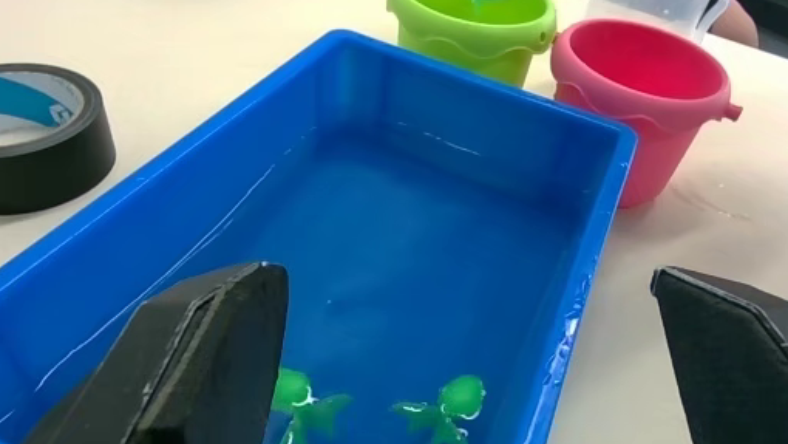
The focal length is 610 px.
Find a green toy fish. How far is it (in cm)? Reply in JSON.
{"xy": [461, 398], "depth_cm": 25.0}
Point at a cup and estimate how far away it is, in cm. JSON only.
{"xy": [643, 76], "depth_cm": 43.2}
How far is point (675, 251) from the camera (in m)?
0.384
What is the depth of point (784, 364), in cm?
6.8
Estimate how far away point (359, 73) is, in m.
0.363
